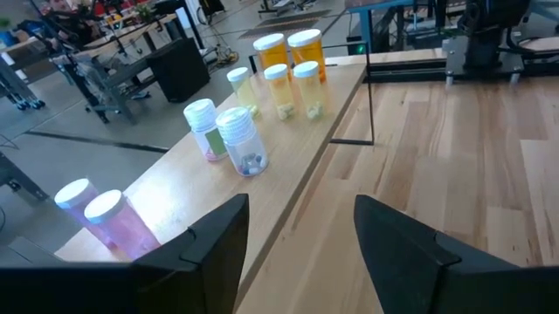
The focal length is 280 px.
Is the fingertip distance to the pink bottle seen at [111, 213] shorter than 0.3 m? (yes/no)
yes
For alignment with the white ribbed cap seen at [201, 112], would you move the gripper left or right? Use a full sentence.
With respect to the fingers, the white ribbed cap seen at [201, 112] is located on the left.
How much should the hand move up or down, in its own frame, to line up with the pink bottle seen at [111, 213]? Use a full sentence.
For the arm to point straight at the pink bottle seen at [111, 213], its up/down shift in the end effector's frame is 0.042 m down.
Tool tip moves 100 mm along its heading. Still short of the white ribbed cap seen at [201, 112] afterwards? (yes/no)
yes
